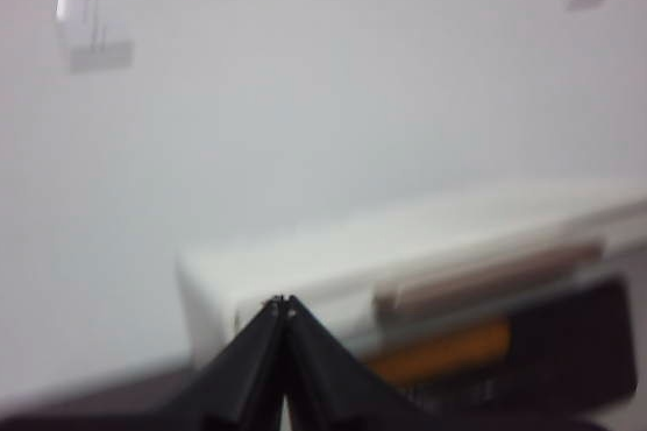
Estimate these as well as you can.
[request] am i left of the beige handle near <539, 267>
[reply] yes
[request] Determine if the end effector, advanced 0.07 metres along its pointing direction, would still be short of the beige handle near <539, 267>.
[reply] yes
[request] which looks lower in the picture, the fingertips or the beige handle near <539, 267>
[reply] the fingertips
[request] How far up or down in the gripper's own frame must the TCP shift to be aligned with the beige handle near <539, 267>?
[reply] down by 0.059 metres
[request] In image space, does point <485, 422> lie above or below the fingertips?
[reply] below
